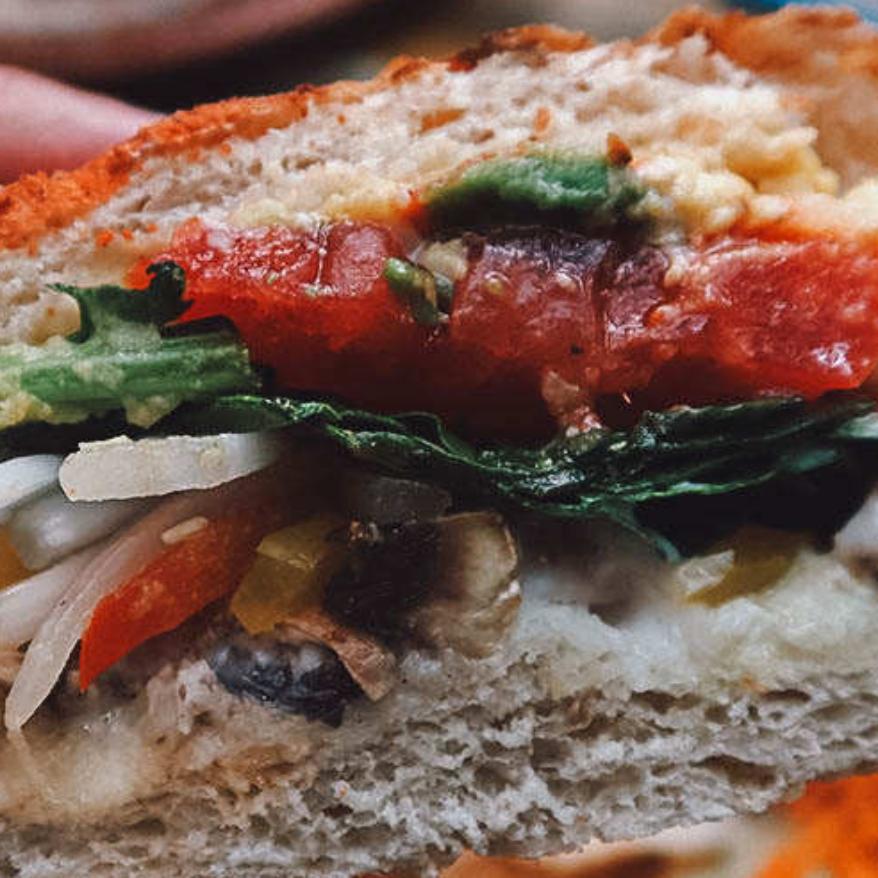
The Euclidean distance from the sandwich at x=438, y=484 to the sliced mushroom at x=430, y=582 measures 0.7 centimetres.
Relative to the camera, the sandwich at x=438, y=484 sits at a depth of 11.8 centimetres.
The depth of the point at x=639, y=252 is 11.9 centimetres.
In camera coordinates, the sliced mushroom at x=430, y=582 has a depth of 11.6 centimetres.
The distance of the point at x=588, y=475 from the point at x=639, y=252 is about 1.6 centimetres.
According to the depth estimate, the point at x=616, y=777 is 12.2 centimetres from the camera.
